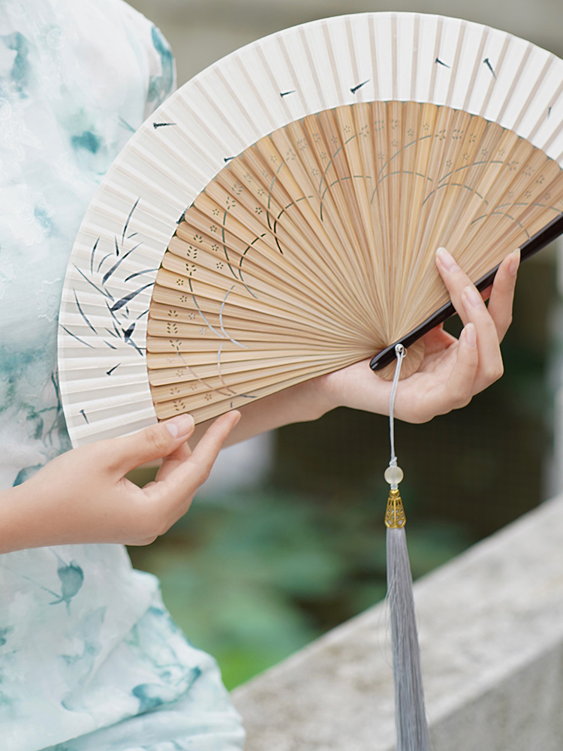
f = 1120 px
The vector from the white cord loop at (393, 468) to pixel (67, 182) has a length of 0.252 metres.
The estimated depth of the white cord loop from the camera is 0.654 metres.
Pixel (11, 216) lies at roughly 0.625 metres from the camera.
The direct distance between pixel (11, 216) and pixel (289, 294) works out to 0.166 metres.
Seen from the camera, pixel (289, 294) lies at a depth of 0.669 metres.
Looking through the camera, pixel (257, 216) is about 0.652 metres away.
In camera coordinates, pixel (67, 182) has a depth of 0.650 metres.
